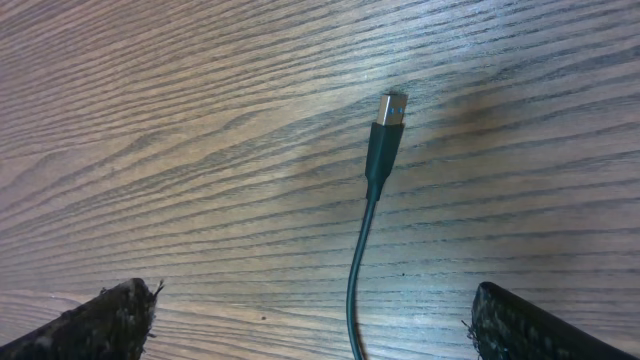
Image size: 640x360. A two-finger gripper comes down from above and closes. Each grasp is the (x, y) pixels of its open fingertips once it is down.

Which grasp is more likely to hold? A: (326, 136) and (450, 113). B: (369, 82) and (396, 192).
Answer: A

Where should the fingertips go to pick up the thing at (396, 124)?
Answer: [[330, 146], [443, 131]]

